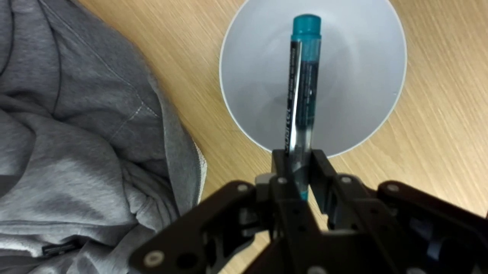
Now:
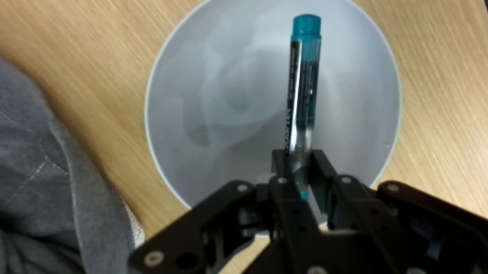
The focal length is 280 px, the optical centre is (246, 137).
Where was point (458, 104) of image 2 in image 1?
[461, 68]
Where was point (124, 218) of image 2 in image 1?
[193, 150]
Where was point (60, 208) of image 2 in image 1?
[147, 143]
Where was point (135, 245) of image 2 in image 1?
[201, 172]
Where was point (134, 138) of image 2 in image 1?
[200, 92]
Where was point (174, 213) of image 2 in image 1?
[228, 151]
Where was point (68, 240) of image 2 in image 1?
[153, 167]
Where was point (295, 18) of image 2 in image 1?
moved
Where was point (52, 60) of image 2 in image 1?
[146, 32]
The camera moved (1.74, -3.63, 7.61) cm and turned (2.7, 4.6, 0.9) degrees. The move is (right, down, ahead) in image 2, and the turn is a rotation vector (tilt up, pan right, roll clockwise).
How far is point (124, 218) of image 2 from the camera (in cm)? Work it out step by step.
Same point in image 1: (193, 150)
Lens distortion: small
Corrected for the turn = (193, 150) rotated by (-2.7, -4.6, -0.9) degrees = (169, 165)
Disparity in y = 165 - 218 = -53 px
Pixels from centre = 165 - 137 = 28 px
Depth = (focal length * move down - pixels from centre * move ahead) / disparity = (280 * (-3.63) - 28 * 7.61) / (-53) = (-1016.4 - 213.08) / (-53) = -1229.48 / (-53) = 23.2 cm
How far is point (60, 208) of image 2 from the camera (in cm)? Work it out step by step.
Same point in image 1: (147, 143)
Lens distortion: small
Corrected for the turn = (147, 143) rotated by (-2.7, -4.6, -0.9) degrees = (121, 158)
Disparity in x = 121 - 60 = 61 px
Pixels from centre = 121 - 246 = -125 px
Depth = (focal length * move right - pixels from centre * move ahead) / disparity = (280 * 1.74 - (-125) * 7.61) / 61 = (487.2 - (-951.25)) / 61 = 1438.45 / 61 = 23.6 cm
